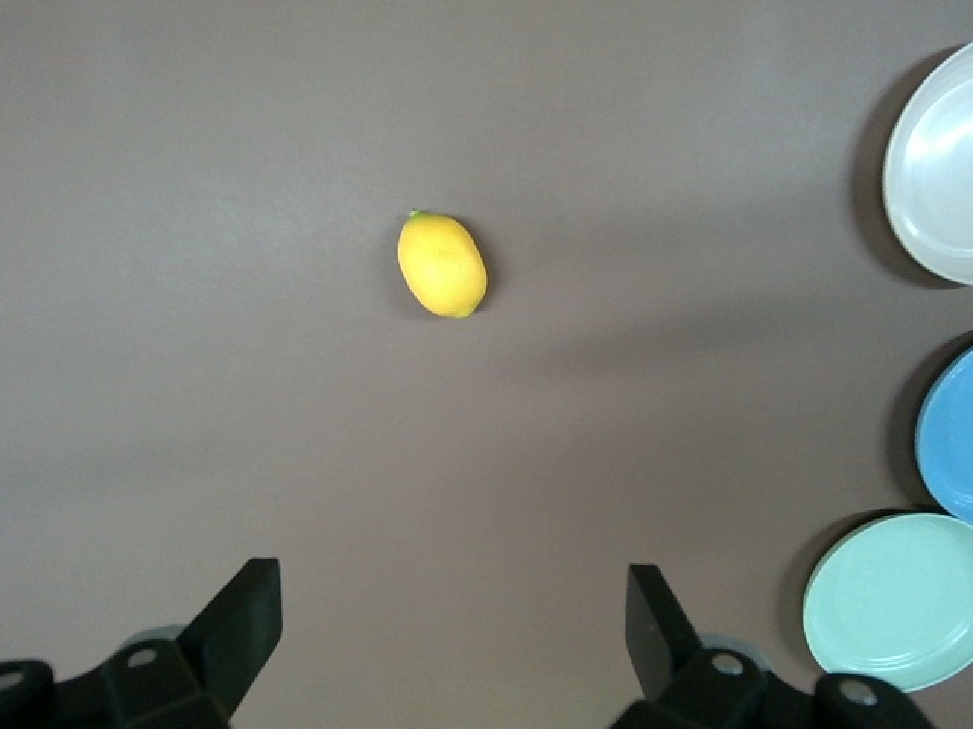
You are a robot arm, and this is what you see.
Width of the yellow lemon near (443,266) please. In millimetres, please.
62 mm
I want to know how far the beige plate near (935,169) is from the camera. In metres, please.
0.487 m
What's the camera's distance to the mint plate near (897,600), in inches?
23.0 in
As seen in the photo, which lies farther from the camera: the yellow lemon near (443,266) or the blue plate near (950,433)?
The blue plate
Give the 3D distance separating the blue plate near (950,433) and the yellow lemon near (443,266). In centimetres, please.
48.7 cm
